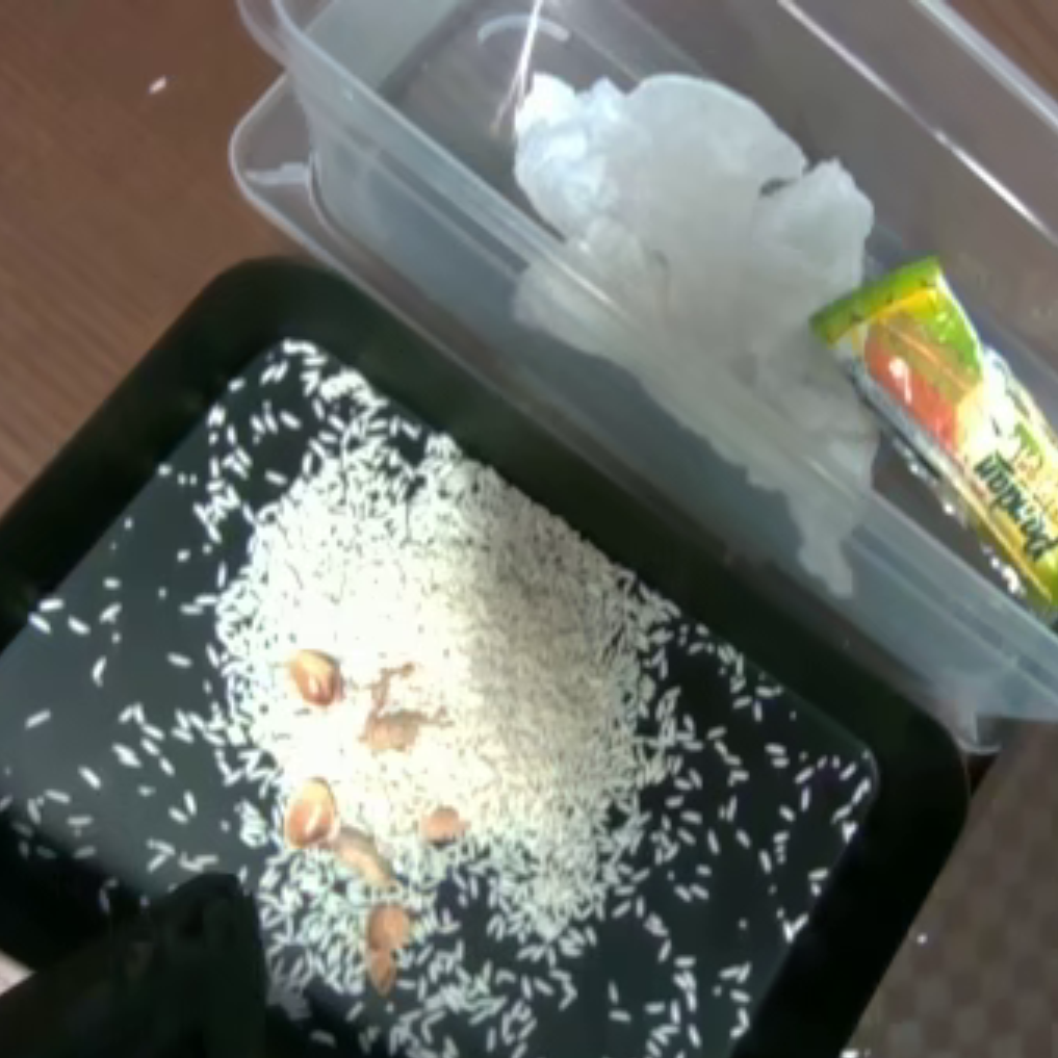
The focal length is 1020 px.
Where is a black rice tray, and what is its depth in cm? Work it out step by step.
Pixel: (282, 666)
Edge pixels: (7, 515), (845, 1040)
Size in pixels = √((845 - 7)² + (1040 - 515)²) = 989 px
Real size ≈ 28.6 cm
Depth = focal length × real size / size in pixels = 1020 × 28.6 / 989 = 29.5 cm
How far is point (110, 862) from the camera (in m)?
0.281
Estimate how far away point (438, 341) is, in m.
0.317
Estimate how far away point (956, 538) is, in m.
0.364
